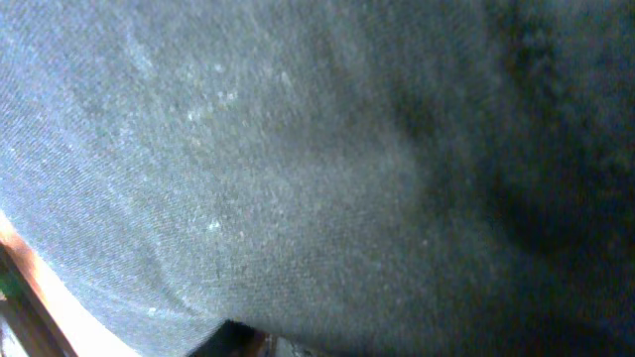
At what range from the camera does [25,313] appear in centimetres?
30.6
